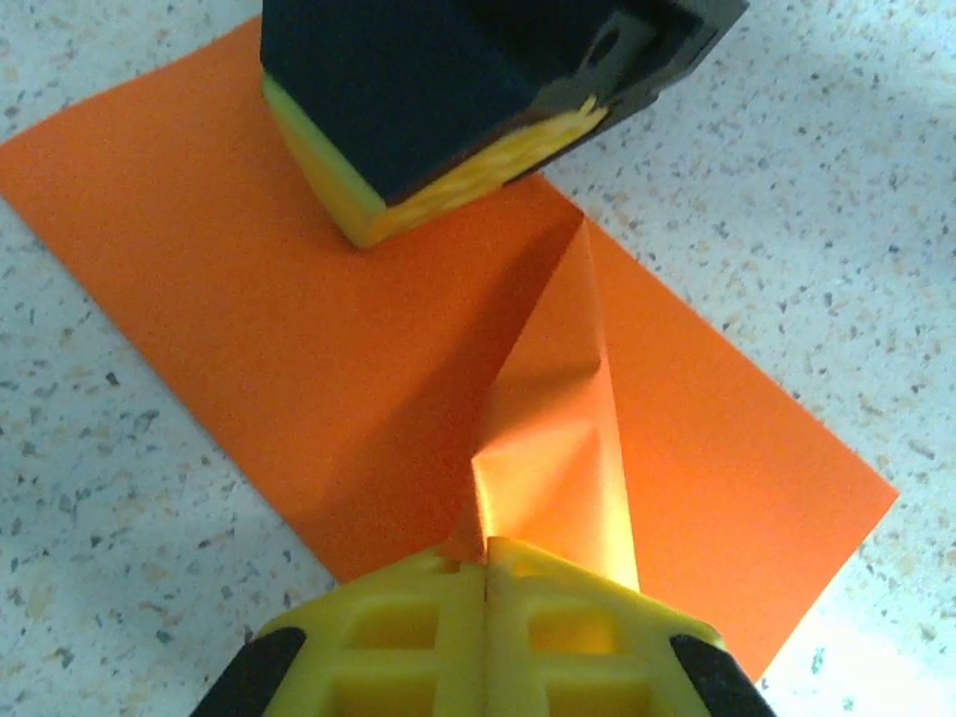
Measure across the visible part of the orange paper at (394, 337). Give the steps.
Actual size ≈ 19.9 cm
Opposite edges: (116, 90), (765, 666)
Size in pixels = sqrt((765 - 116)^2 + (666 - 90)^2) = 868 px
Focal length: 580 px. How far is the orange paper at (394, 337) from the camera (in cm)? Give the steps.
Depth = focal length * actual size / size in pixels = 580 * 19.9 / 868 = 13.3 cm
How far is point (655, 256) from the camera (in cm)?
14.3
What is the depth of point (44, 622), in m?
0.11
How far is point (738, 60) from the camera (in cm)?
16.6
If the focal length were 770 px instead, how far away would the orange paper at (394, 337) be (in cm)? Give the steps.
Depth = focal length * actual size / size in pixels = 770 * 19.9 / 868 = 17.7 cm
